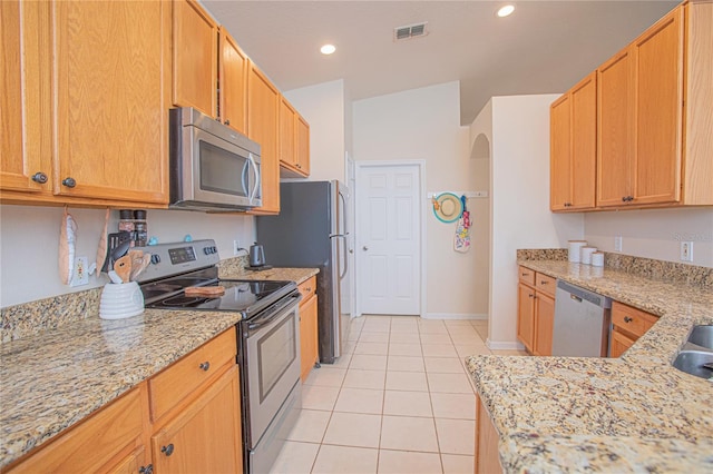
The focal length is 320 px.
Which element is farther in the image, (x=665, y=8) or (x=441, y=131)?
(x=441, y=131)

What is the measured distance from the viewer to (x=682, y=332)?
1.09 metres

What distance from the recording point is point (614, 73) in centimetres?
217

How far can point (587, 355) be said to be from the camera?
6.46 ft

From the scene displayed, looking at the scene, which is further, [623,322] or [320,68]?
[320,68]

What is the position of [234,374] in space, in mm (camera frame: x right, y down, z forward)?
(-516, 582, 1343)

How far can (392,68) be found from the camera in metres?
3.38

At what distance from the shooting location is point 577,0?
246cm

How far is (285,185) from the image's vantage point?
280 centimetres

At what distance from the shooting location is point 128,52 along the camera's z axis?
1.16m

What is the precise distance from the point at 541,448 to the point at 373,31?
2.95 m

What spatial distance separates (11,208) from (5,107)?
1.52 ft

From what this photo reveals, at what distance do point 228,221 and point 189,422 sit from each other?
1.67 m

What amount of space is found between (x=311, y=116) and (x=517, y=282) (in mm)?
2782

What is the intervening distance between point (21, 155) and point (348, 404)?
6.99 feet

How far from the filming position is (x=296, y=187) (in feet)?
9.12

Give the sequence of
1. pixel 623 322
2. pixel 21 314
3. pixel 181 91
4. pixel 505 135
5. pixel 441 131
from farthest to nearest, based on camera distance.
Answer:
pixel 441 131, pixel 505 135, pixel 623 322, pixel 181 91, pixel 21 314

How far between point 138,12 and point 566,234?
11.5 feet

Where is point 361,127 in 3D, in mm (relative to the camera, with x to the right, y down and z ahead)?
(67, -1457, 4219)

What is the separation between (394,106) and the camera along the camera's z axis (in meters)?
4.15

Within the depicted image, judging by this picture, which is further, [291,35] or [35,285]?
[291,35]

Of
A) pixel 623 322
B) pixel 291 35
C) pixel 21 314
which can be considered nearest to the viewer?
pixel 21 314

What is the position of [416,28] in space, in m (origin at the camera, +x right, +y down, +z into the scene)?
(0.50, -1.76, 2.68)
